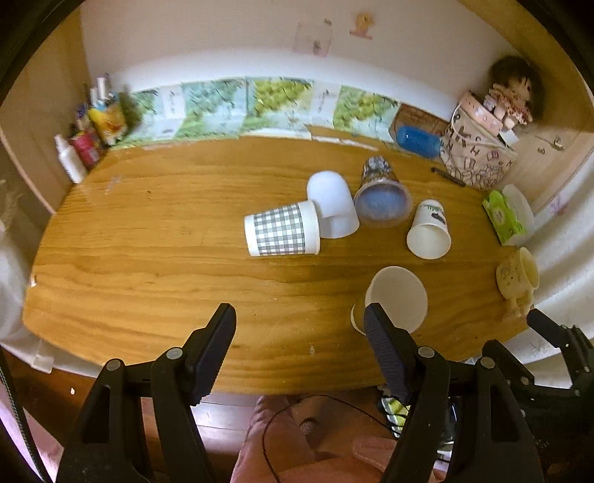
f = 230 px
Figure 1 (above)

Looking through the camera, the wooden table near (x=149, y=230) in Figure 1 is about 30 cm away.
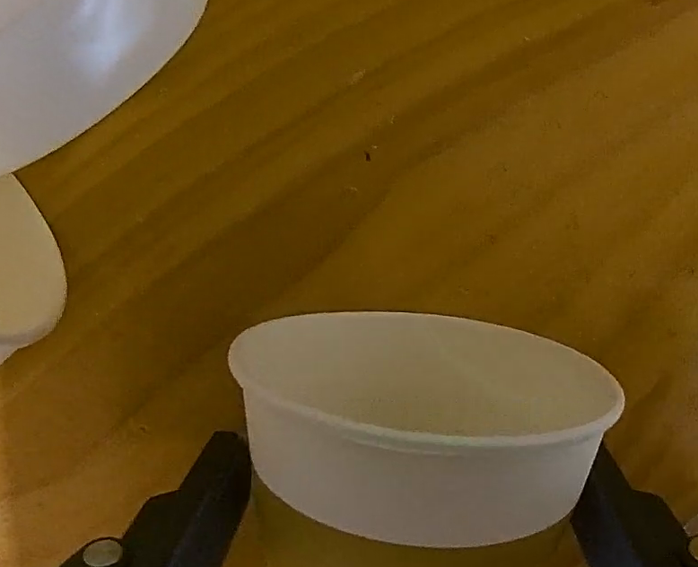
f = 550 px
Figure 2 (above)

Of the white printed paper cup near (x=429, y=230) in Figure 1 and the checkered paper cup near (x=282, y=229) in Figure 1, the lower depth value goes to the checkered paper cup.
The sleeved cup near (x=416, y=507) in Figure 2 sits 7 cm from the camera.
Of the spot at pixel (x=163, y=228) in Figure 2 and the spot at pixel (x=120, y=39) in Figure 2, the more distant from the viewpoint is the spot at pixel (x=163, y=228) in Figure 2.
